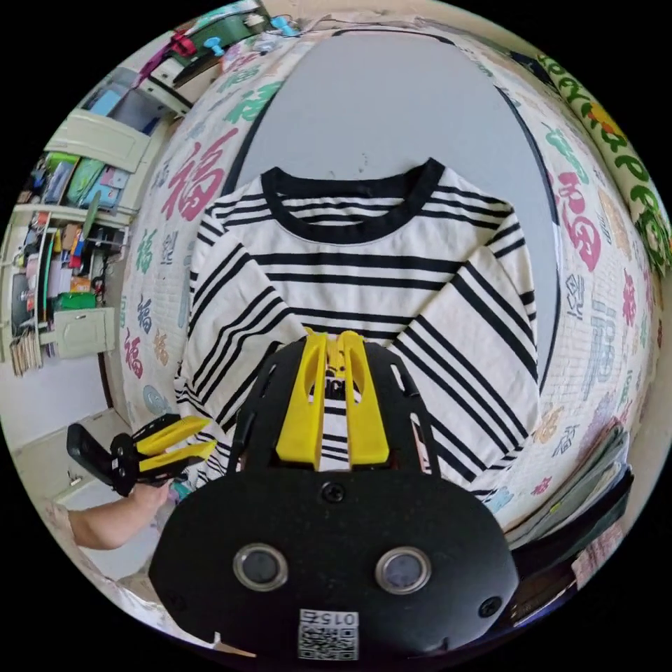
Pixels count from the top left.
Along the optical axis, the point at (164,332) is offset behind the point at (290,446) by 31.3 centimeters.
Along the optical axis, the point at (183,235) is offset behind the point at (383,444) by 27.3 centimeters.
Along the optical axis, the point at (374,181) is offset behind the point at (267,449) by 16.5 centimeters.
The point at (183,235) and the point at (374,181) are 42.4 centimeters apart.
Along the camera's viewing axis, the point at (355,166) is 22.8 centimeters out.
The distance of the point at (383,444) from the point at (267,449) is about 4.1 centimeters.
